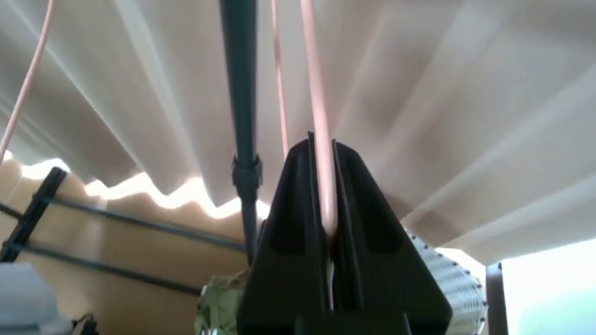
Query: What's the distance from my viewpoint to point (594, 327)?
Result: 75.2 centimetres
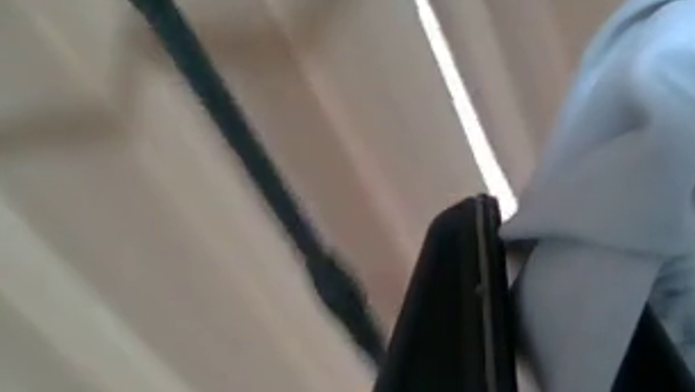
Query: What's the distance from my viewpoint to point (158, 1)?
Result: 44.6 centimetres
